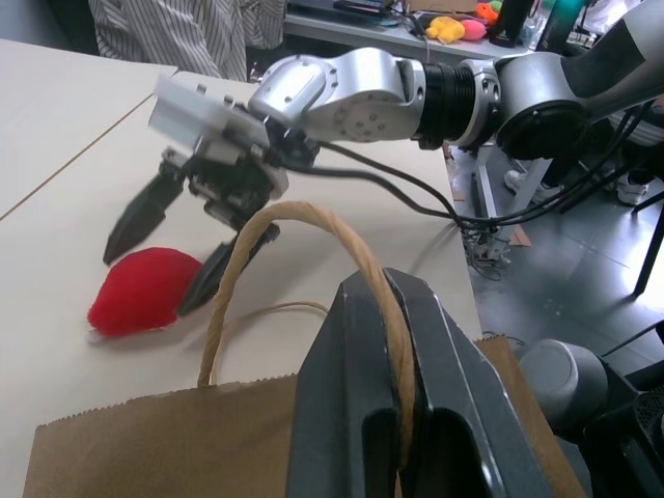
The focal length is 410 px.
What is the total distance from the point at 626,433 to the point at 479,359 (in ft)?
1.23

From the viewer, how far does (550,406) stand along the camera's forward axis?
399 millimetres

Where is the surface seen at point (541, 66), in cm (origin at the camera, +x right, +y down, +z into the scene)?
(15.7, -13.9, 30.5)

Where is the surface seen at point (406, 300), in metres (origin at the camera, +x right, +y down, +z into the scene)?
(0.013, 0.009, 0.074)

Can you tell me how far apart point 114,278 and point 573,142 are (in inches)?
13.75

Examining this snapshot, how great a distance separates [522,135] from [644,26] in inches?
3.78

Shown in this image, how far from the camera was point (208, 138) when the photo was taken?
233mm

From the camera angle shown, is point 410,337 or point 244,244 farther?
point 244,244

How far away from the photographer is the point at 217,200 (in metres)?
0.27

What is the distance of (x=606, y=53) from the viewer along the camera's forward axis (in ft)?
0.94

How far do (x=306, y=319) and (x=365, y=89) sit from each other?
164 mm

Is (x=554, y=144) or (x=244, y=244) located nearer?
(x=244, y=244)

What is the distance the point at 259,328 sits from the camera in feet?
0.93

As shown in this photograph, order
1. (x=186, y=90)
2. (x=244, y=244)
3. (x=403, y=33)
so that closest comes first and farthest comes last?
1. (x=244, y=244)
2. (x=186, y=90)
3. (x=403, y=33)

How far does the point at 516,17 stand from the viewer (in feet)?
3.59

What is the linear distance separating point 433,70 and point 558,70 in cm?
9.4

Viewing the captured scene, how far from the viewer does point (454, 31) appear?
1.08 meters

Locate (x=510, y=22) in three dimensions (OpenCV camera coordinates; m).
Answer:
(0.486, -0.624, 1.106)

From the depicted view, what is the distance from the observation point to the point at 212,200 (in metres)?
0.27

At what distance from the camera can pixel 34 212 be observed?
345mm

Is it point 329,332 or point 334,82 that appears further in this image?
point 334,82

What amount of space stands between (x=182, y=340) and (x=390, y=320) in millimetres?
230

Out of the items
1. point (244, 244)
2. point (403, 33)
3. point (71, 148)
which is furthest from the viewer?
point (403, 33)
